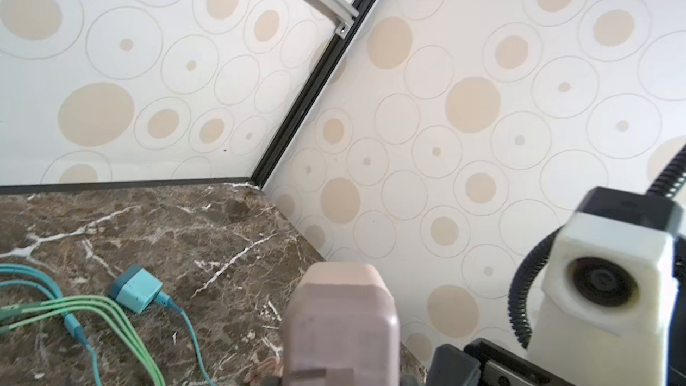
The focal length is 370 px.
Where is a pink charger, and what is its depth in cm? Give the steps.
Pixel: (339, 317)
Edge pixels: (282, 377), (398, 379)
Size in the image = √((398 − 282)² + (379 − 377)²) = 116 px
Real size ≈ 2.6 cm
Distance = focal length × real size / size in the image = 370 × 2.6 / 116 = 8.3 cm
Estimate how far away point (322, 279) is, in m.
0.089
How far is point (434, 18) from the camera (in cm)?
75.6
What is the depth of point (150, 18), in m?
0.513
